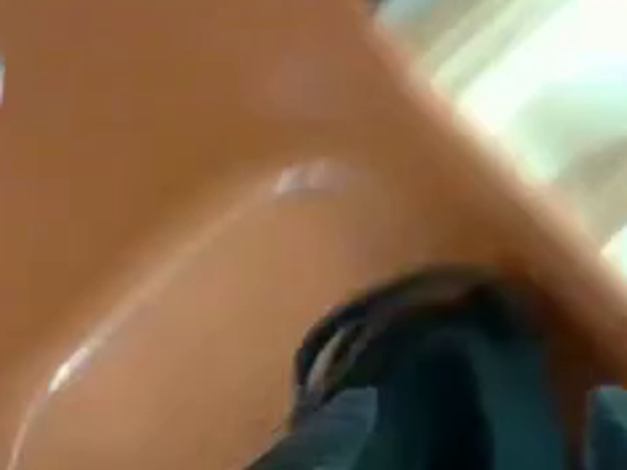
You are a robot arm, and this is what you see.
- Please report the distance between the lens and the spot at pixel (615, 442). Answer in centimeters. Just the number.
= 8.9
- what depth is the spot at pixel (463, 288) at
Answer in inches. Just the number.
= 8.5
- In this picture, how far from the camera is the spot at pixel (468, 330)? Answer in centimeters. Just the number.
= 20.7
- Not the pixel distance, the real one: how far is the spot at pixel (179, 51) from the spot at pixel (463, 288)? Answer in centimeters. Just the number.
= 8.9
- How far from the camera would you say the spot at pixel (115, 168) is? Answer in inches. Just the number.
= 8.4
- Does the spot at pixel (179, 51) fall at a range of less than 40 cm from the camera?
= Yep
